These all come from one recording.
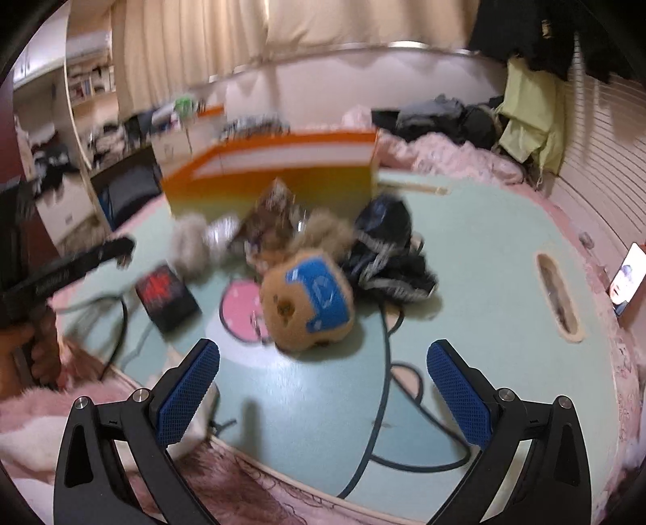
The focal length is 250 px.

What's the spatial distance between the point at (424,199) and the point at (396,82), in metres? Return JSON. {"estimate_m": 1.233}
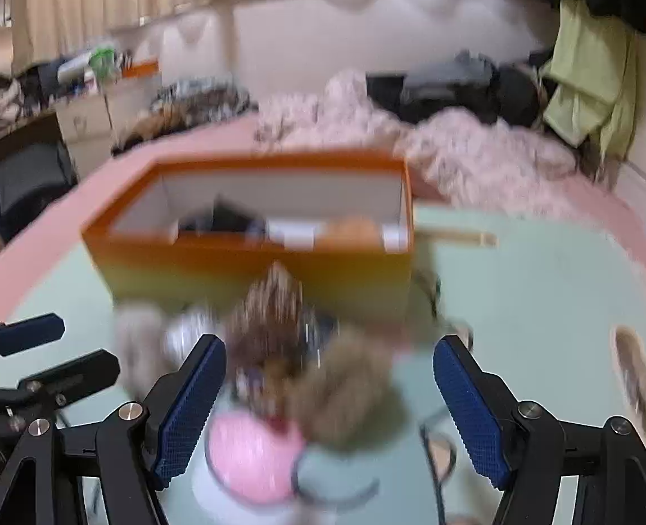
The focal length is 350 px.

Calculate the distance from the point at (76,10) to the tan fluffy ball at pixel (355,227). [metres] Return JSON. {"estimate_m": 1.998}
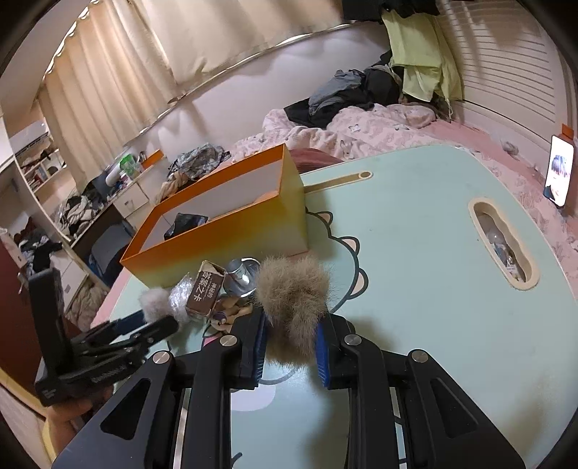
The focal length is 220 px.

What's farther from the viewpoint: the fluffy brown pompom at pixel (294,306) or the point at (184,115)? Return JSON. {"estimate": "point at (184,115)"}
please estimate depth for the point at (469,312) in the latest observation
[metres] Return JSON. {"estimate_m": 0.104}
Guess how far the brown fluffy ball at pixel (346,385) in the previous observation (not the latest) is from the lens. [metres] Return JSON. {"estimate_m": 0.156}
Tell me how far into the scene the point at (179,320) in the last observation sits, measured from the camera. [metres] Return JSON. {"estimate_m": 0.186}
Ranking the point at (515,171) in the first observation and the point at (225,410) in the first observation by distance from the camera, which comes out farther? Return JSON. {"estimate": "point at (515,171) in the first observation"}
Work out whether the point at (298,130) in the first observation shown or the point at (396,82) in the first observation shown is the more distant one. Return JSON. {"estimate": "point at (298,130) in the first observation shown"}
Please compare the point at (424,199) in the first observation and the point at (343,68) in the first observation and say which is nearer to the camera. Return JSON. {"estimate": "point at (424,199) in the first observation"}
